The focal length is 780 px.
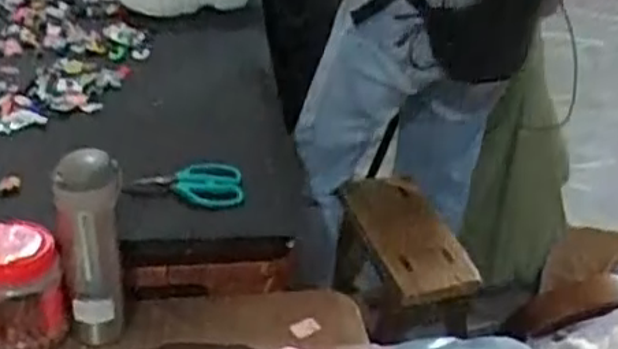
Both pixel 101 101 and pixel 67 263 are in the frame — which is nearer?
pixel 67 263

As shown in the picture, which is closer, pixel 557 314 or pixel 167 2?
pixel 557 314

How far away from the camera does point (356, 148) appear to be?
1.739 m

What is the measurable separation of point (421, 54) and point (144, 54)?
1.723 feet

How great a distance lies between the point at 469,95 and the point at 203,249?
81.5cm

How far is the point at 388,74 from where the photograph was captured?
1.500 metres

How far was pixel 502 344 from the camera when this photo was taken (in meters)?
0.960

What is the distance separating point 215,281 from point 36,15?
76.2 cm

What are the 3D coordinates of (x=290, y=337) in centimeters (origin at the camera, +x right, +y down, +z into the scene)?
(-2.4, 21.2, 100.8)

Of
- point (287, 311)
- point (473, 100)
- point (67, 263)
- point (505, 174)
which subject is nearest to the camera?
point (67, 263)

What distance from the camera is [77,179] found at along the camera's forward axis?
84.7cm

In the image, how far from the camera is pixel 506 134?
2.121 metres

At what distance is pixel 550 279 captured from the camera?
183.0 centimetres

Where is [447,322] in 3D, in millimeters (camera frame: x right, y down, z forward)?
(396, 421, 2190)

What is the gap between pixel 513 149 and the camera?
220.3 centimetres

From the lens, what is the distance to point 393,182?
1781 mm

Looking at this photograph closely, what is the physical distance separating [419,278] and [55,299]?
0.736m

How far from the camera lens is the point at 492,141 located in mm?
2077

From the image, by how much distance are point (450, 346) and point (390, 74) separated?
2.357 ft

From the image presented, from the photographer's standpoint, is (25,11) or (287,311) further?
(25,11)

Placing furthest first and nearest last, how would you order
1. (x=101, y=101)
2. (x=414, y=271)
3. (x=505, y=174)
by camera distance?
(x=505, y=174)
(x=414, y=271)
(x=101, y=101)

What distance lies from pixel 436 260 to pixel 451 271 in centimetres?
3.6

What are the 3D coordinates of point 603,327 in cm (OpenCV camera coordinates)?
(38.6, 20.0, 99.6)
